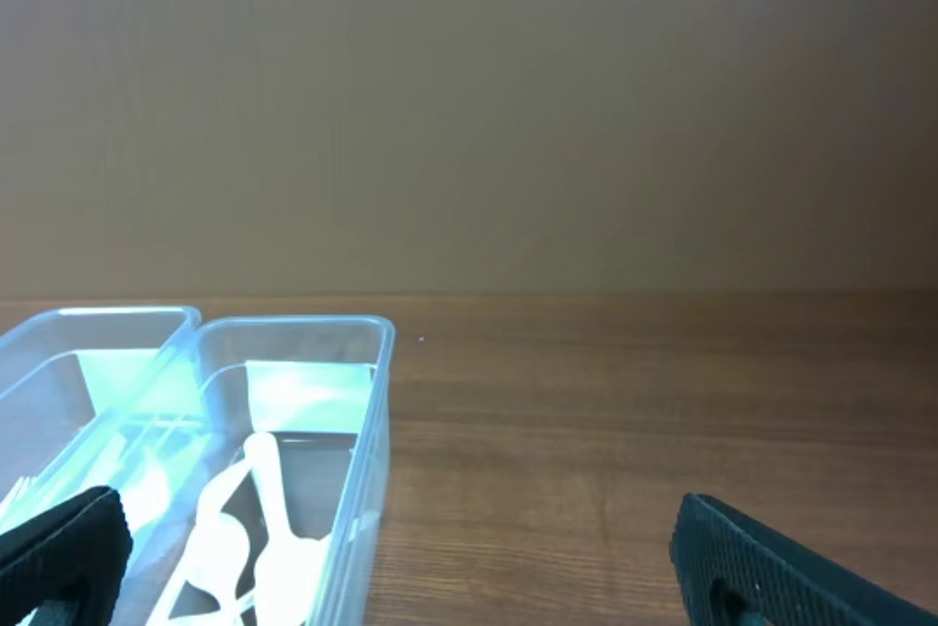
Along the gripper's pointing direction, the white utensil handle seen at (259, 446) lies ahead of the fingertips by 9.5 inches.
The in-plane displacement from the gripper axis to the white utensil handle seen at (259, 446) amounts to 3.9 inches to the left and 6.9 inches down.
